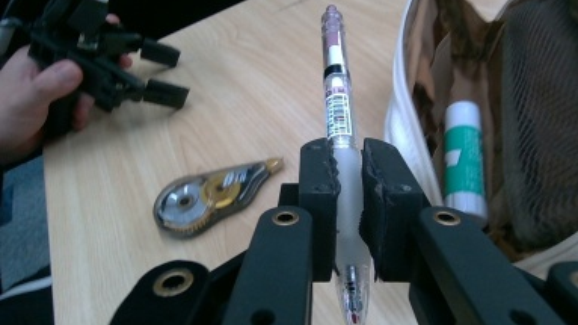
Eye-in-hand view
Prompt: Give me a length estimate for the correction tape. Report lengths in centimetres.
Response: About 10.3 centimetres

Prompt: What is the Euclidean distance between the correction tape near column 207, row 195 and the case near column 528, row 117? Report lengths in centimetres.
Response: About 21.8 centimetres

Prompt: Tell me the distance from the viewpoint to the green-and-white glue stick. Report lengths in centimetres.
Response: About 21.1 centimetres

